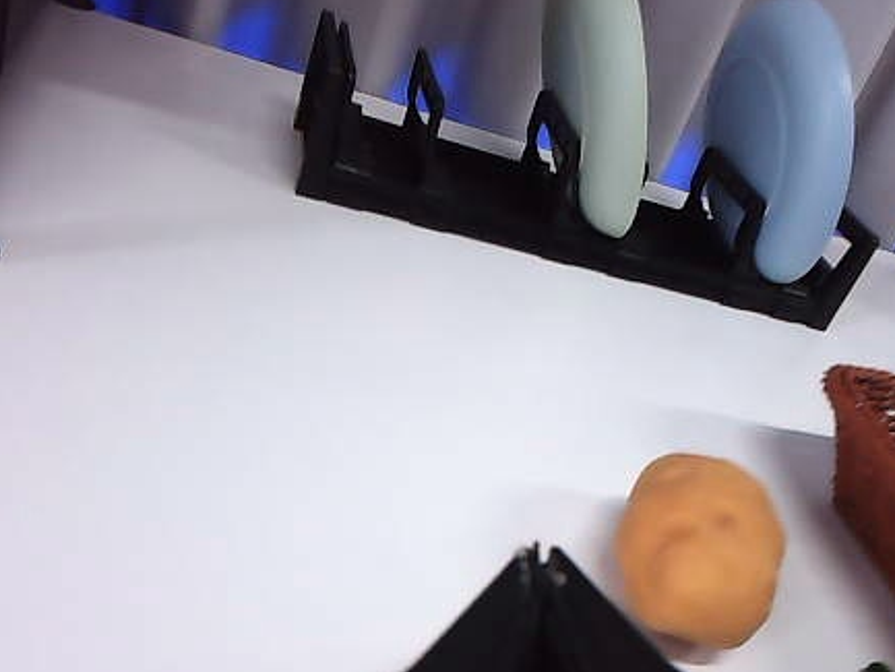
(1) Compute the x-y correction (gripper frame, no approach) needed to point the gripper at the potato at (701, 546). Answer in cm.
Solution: right by 5.7cm; down by 9.5cm
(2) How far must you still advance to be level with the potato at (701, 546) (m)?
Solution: 0.175m
